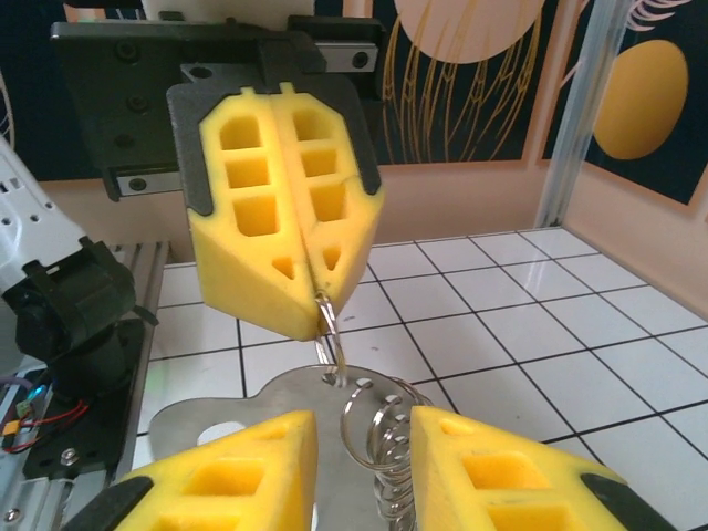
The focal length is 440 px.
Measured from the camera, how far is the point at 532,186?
84.8 cm

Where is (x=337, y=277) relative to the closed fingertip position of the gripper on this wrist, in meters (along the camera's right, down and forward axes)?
(-0.006, -0.033, 0.012)

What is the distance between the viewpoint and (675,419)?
0.43 meters

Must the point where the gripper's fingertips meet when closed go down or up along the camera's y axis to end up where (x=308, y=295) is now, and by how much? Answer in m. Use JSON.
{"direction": "up", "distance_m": 0.028}

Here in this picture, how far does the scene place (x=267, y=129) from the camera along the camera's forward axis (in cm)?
11.5

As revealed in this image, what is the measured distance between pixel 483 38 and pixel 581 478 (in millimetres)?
755

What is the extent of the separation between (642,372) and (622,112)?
0.46 metres

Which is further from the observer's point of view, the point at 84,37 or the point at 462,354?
the point at 462,354

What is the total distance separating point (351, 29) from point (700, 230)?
0.68 metres

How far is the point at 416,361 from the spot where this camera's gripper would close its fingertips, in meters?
0.41

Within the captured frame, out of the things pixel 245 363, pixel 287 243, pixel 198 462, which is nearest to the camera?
pixel 198 462

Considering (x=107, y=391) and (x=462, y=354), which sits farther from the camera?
(x=462, y=354)

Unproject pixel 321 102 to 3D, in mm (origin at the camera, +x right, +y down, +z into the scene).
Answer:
(-9, -47, 123)

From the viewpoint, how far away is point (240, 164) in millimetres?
110

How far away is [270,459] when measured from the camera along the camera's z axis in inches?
2.72

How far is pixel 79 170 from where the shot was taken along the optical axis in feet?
2.04

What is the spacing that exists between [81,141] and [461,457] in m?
0.70

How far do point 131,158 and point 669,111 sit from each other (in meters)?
0.77

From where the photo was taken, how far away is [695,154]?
24.22 inches

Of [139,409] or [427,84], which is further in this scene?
[427,84]

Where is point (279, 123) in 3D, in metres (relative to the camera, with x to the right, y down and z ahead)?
(-0.020, -0.039, 0.116)

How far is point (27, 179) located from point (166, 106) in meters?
0.30

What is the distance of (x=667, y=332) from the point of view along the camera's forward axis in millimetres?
555

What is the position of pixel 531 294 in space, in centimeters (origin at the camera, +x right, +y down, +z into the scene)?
(25.2, 3.5, 61.9)

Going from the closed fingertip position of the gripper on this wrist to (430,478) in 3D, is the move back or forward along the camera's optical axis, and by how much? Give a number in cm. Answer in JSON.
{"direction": "back", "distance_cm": 2.1}

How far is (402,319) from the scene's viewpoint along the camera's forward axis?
1.835 feet

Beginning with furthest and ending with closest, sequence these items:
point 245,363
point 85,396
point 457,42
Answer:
point 457,42
point 245,363
point 85,396
